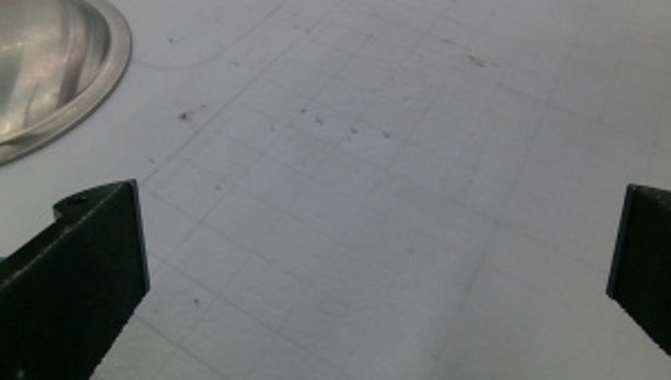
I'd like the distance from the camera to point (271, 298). It's about 161 millimetres away.
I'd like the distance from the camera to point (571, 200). It's about 196 millimetres away.
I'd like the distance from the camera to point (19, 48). It's about 226 millimetres away.
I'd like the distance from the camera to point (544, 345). It's about 156 millimetres away.
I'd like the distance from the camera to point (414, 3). It's about 285 millimetres away.
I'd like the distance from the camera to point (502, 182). It's about 200 millimetres away.
